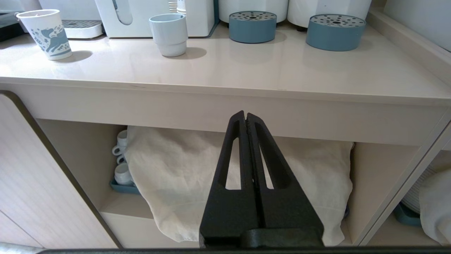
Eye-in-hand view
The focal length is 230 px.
Input: the cup seen at <168, 24> broader than 0.11 metres
Write 1 for yes and 0 for no.
Output: 0
Input: What's the depth to the white cloth seen at <171, 155> (metres)? No need to be exact.
Output: about 0.74 metres
Input: depth of the cup seen at <168, 24>
Give it in metres. No need to be exact.
Output: about 0.47 metres
